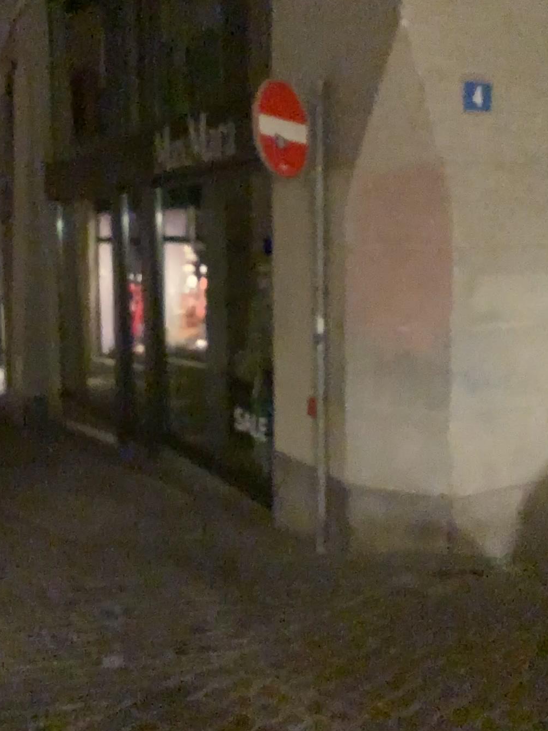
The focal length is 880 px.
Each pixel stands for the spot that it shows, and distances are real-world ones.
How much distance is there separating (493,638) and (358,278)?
196cm

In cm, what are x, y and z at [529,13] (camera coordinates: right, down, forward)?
(135, -186, 463)

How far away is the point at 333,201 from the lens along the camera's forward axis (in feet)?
16.0

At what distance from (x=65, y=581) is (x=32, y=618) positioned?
0.54 meters

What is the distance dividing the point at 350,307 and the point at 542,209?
3.84ft

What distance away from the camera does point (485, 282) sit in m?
4.77

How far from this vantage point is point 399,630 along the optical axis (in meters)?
4.00

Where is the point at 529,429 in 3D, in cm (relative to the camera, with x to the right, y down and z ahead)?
(142, 35, 498)

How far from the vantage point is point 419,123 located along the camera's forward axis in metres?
4.46

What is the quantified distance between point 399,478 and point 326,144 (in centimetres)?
190

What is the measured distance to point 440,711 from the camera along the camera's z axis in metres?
3.33

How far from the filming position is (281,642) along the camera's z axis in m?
3.86

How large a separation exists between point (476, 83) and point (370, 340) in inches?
57.4

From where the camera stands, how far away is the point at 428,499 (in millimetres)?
4830

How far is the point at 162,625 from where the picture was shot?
4.03m

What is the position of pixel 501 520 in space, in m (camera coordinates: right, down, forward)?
(1.23, 0.83, 4.89)

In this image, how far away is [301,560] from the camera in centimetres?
493

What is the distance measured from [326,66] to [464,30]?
0.77 m
